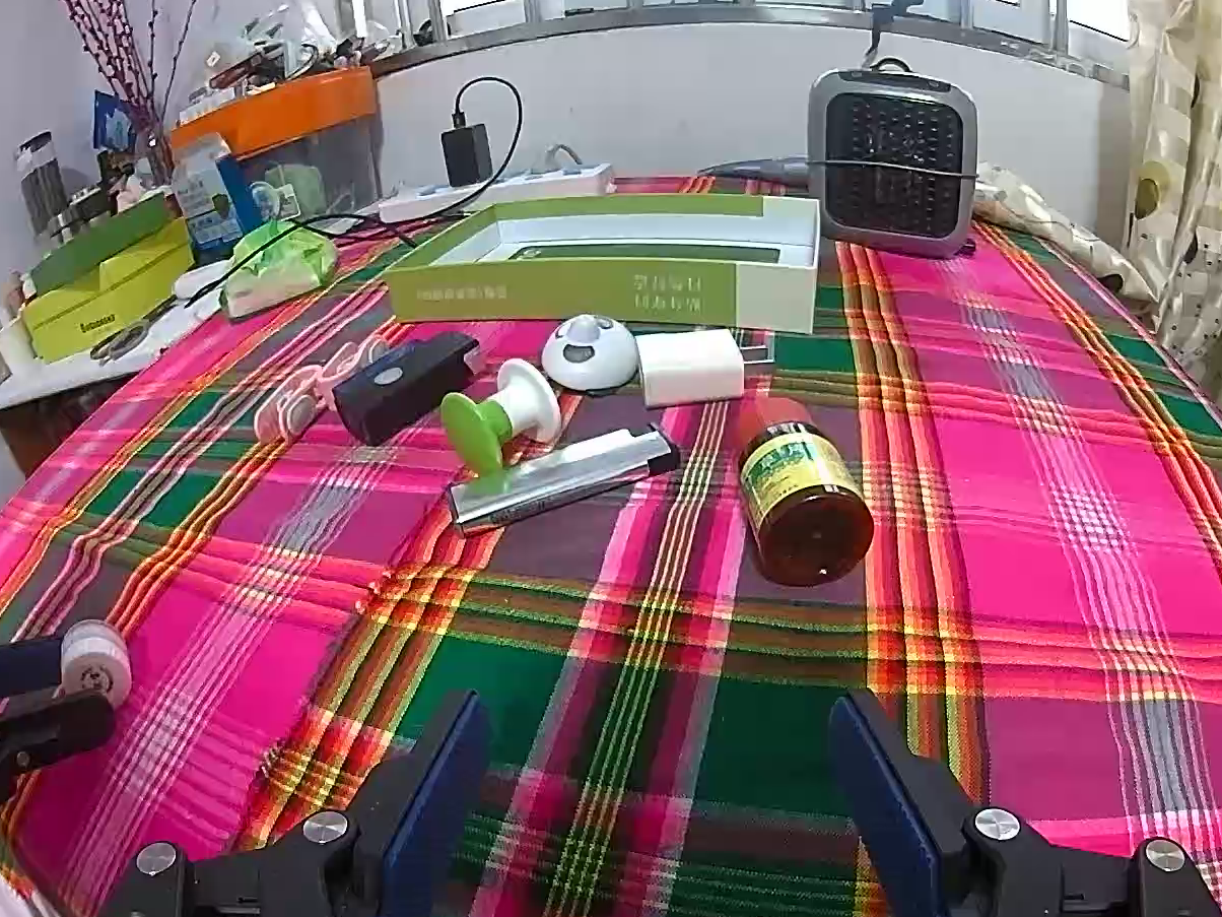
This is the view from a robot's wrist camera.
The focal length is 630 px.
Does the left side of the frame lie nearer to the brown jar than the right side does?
no

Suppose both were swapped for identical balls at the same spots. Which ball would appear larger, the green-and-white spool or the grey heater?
the green-and-white spool

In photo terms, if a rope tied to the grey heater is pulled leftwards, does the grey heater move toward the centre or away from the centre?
toward the centre

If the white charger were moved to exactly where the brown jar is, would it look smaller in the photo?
no

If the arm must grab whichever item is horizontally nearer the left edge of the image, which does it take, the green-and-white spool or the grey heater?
the green-and-white spool

